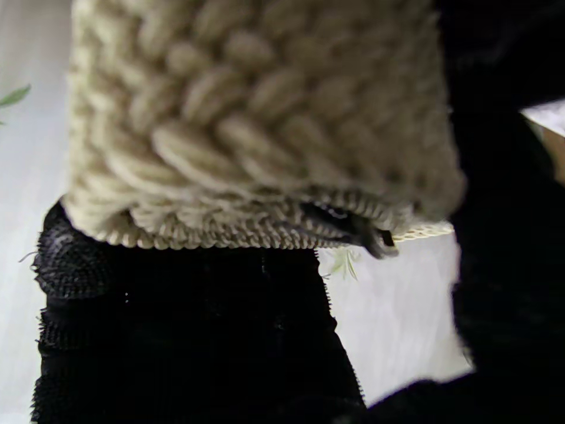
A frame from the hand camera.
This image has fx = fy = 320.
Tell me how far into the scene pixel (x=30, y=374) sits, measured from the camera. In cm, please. 33.8
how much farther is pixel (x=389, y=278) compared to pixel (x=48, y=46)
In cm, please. 27.9
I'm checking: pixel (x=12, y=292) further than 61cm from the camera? no
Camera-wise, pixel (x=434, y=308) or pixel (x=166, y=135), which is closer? pixel (x=166, y=135)
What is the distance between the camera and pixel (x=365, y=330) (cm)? 60.2
